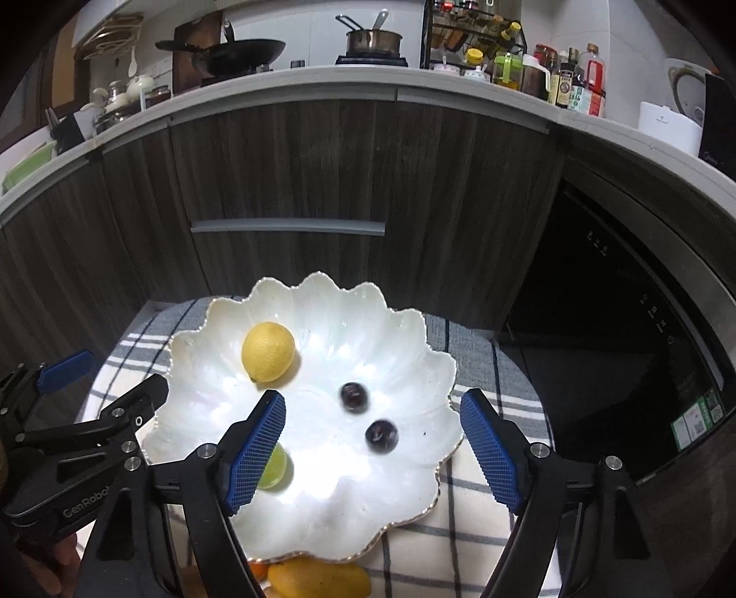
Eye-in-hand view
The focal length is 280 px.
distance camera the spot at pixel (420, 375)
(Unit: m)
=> Close to 0.261 meters.
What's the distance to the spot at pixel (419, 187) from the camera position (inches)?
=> I'd estimate 23.9 inches.
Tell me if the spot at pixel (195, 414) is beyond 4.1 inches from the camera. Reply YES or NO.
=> YES
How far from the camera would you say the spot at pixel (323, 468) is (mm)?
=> The depth is 226 millimeters.
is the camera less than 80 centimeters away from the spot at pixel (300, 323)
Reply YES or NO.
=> YES
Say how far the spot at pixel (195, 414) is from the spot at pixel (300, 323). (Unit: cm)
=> Estimated: 15.7 centimeters.
